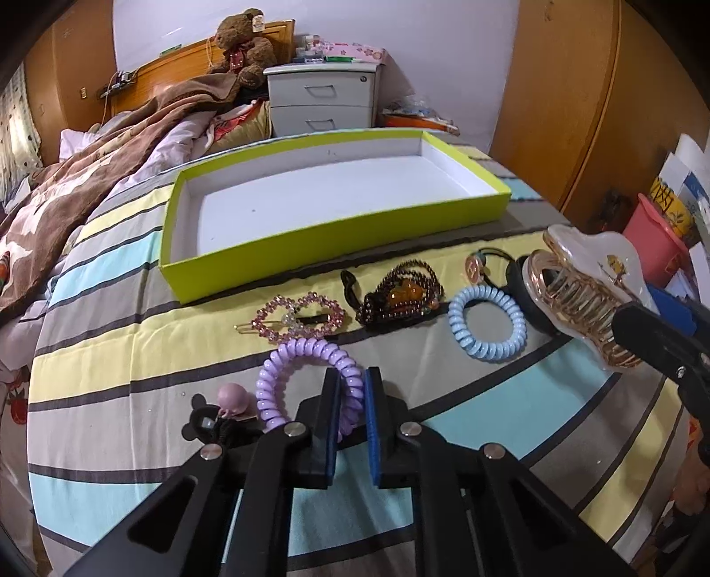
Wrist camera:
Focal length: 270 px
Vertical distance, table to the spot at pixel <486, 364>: 0cm.
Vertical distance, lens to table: 13cm.
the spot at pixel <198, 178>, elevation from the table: 2cm.
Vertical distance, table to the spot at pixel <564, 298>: 6cm.
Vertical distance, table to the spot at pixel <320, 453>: 4cm.
